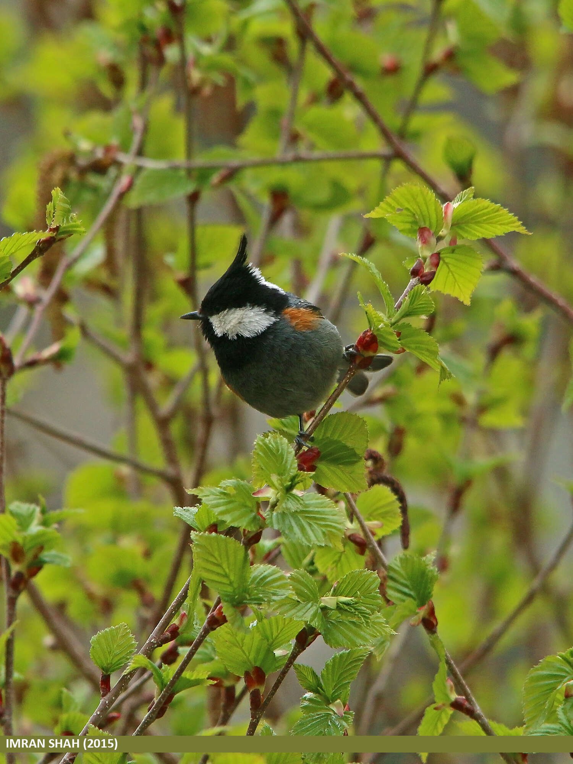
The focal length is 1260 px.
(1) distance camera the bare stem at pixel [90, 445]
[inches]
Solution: 21.1 in.
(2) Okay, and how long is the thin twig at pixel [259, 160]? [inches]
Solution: 4.5 in.
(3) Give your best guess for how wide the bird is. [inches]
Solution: 1.9 in.
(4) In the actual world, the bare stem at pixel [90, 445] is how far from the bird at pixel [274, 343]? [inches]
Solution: 3.7 in.
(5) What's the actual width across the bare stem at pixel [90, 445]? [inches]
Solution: 0.2 in.
